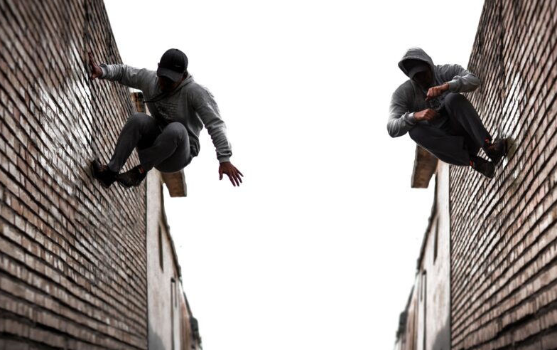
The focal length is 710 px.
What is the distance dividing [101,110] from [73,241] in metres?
1.57

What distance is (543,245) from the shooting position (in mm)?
4236

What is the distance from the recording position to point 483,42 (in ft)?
21.0

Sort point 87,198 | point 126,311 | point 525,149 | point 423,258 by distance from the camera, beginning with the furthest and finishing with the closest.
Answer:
point 423,258
point 126,311
point 87,198
point 525,149

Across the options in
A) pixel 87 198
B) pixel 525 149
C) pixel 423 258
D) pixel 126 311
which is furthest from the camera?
pixel 423 258

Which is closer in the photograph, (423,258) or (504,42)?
(504,42)

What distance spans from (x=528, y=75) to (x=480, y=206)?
243cm

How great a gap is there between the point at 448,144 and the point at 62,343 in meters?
3.25

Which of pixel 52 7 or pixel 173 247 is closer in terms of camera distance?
pixel 52 7

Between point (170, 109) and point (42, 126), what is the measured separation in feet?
4.60

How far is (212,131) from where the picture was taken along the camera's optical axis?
5.67 meters

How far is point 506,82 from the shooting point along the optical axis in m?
5.26

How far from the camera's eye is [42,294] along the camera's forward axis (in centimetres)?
460

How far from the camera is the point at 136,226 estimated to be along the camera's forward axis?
8764mm

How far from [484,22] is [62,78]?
144 inches

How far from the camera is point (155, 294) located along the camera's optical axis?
34.3 feet

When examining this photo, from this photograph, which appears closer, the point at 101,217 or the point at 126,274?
the point at 101,217

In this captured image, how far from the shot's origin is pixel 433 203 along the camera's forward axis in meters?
11.2

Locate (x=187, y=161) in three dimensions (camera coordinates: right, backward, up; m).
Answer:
(-0.78, -6.13, 0.12)

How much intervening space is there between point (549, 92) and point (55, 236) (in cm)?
334

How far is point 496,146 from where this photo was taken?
5.29m

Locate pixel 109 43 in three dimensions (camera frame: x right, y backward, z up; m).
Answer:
(-1.61, -6.80, 1.25)

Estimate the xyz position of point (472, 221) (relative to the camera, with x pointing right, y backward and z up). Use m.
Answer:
(2.02, -7.35, -0.49)
